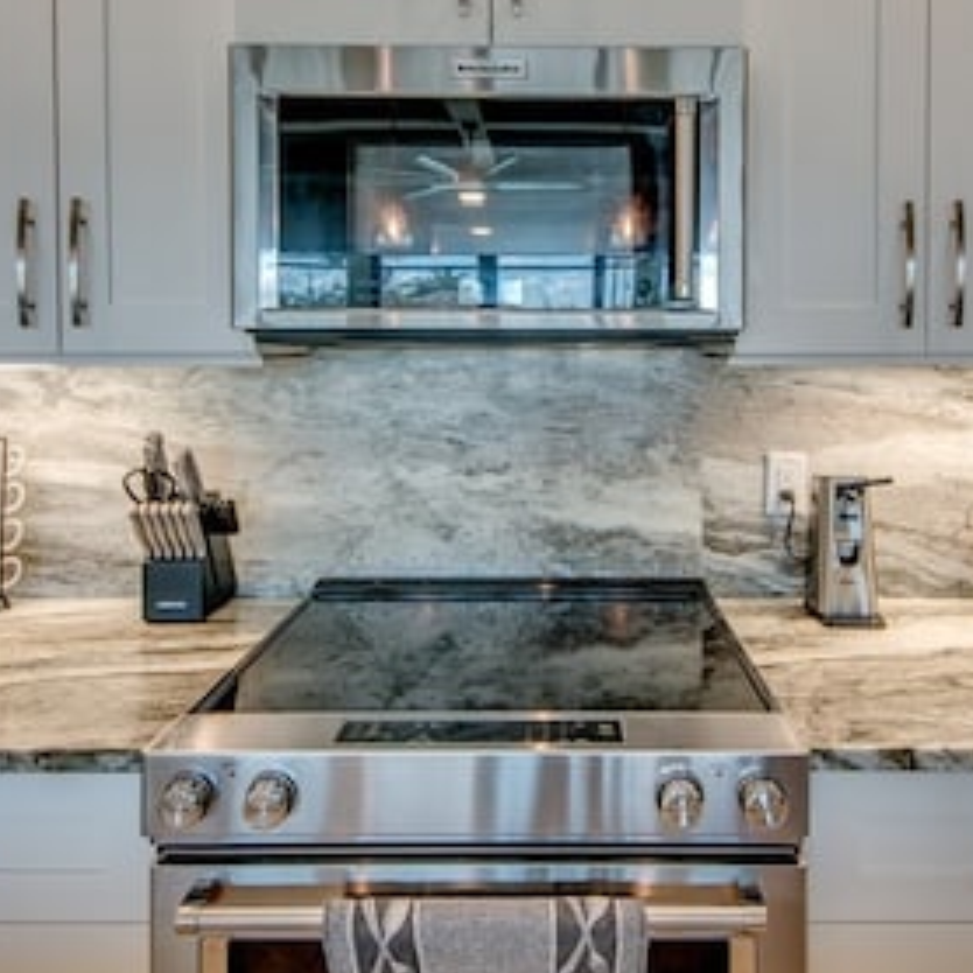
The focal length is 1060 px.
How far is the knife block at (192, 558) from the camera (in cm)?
181.2
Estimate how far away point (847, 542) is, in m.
1.790
